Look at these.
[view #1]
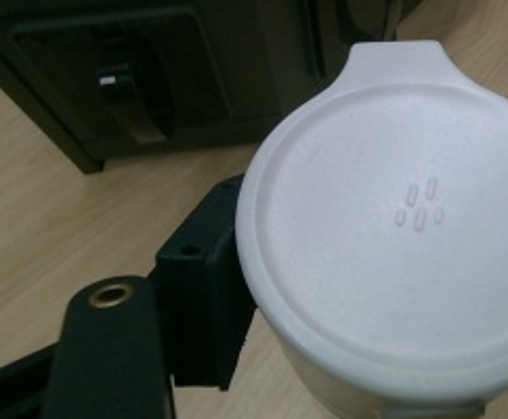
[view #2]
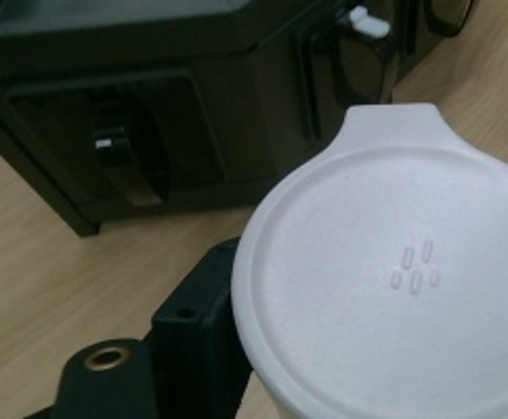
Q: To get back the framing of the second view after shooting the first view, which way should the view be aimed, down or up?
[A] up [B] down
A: [A]
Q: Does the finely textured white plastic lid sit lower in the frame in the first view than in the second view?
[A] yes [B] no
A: [B]
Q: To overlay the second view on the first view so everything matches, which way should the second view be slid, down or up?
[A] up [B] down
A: [A]
